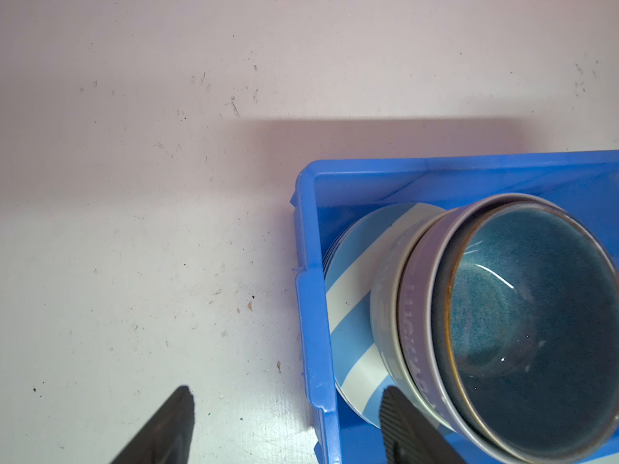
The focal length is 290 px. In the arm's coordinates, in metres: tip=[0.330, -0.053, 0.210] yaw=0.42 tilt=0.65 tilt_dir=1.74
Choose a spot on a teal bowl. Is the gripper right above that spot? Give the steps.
Teal bowl: pixel (535, 332)
Going straight down, the gripper lands at: (248, 330)
Error right in the image ~ 0.212 m
Error up in the image ~ 0.005 m
Image right, in the arm's axes = (cos(yaw), sin(yaw)) = (cos(0.42), sin(0.42)) = (0.913, 0.408)
Image up, in the arm's axes = (-sin(yaw), cos(yaw)) = (-0.408, 0.913)
Move = error right * image right + error up * image up = 0.212 * (0.913, 0.408) + 0.005 * (-0.408, 0.913) = (0.192, 0.091) m
New position = tip + move = (0.330, -0.053) + (0.192, 0.091) = (0.522, 0.038) m
Distance to move = sqrt(0.192**2 + 0.091**2) = 0.212 m
Lined up (within 0.02 m)? 0.212 >= 0.02, so no
